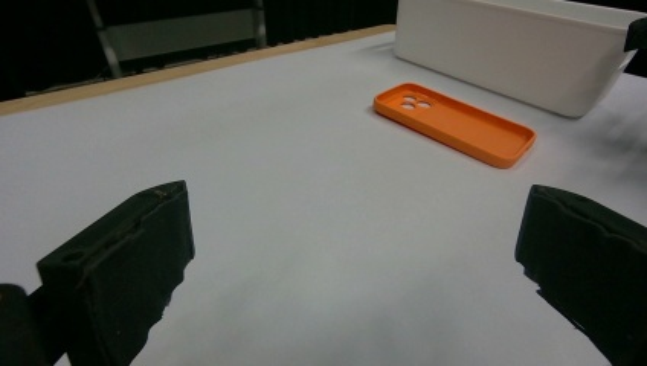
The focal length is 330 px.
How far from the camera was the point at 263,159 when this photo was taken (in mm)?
284

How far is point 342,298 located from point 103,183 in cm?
20.2

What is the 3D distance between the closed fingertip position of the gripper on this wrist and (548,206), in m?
0.06

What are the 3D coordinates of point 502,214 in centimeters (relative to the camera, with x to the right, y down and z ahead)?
(13.1, 2.3, 24.2)

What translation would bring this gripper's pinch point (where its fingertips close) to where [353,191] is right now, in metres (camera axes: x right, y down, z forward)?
(0.013, -0.001, 0.142)

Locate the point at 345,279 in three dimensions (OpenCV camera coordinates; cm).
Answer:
(1.3, 5.6, 19.4)

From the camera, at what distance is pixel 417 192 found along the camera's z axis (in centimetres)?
25.6

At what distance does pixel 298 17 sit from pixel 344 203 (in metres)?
1.95

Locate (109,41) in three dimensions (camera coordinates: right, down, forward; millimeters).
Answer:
(-924, -610, 1415)

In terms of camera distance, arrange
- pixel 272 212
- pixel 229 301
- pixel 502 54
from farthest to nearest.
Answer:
pixel 502 54
pixel 272 212
pixel 229 301

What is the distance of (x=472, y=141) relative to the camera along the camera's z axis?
316 millimetres

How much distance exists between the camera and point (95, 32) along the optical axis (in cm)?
136.6

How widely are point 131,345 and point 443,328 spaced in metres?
0.15

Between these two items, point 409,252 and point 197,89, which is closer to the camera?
point 409,252

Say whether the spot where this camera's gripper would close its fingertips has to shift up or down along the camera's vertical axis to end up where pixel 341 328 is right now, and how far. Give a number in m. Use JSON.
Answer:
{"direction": "down", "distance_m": 0.068}

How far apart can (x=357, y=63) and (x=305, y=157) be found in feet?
0.81

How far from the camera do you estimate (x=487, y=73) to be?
1.321 ft

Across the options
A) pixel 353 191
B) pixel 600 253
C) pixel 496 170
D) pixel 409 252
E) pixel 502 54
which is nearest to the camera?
pixel 600 253

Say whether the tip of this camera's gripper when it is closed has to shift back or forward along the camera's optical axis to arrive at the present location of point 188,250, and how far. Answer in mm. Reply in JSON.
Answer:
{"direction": "back", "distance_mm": 30}

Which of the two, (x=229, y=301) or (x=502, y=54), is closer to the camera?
(x=229, y=301)

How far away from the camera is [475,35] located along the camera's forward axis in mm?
393

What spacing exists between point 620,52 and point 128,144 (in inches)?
18.14

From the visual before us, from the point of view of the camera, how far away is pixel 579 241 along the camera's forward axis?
68 mm

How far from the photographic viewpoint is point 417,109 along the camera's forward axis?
36.2 cm

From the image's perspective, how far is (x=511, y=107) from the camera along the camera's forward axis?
379 millimetres

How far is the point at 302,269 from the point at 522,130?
0.864ft

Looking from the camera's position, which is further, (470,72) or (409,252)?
(470,72)
